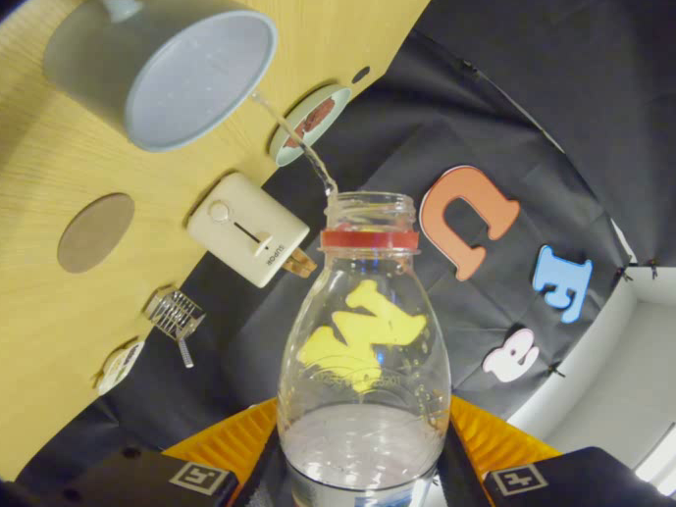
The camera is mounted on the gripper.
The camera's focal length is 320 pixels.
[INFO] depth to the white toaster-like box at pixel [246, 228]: 17 inches
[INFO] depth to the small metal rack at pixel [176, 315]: 21 inches
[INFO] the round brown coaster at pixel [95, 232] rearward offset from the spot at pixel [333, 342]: 6 inches
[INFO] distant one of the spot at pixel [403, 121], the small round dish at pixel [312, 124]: the spot at pixel [403, 121]
